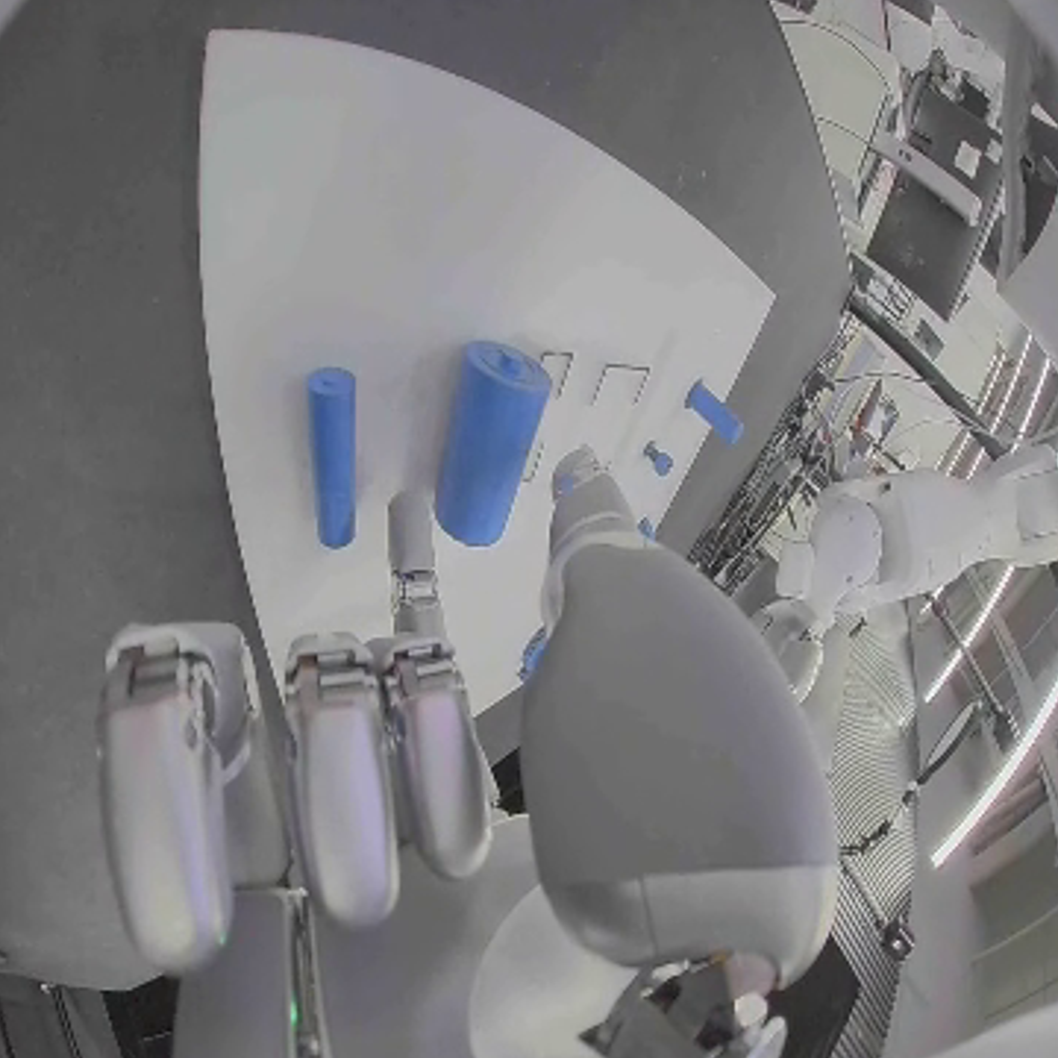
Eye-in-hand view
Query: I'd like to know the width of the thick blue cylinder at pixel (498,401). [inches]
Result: 1.2 inches
